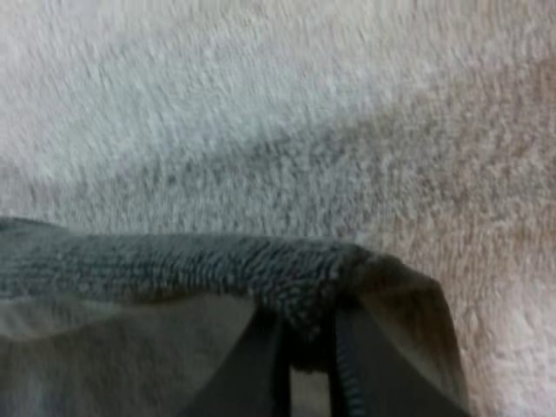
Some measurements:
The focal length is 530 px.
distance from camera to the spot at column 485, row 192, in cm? 19.8 cm
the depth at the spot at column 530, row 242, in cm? 19.4 cm
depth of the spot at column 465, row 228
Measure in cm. 20.2 cm
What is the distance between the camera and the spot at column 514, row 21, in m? 0.192 m
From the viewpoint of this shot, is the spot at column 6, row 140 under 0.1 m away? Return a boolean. false
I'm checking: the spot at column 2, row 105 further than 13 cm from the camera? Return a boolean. true
